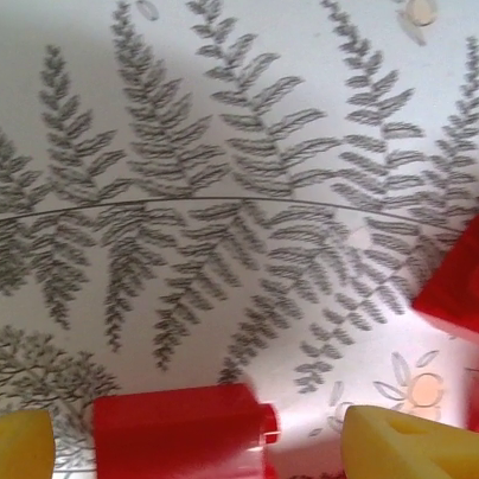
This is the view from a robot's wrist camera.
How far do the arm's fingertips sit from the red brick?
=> 0.016 m
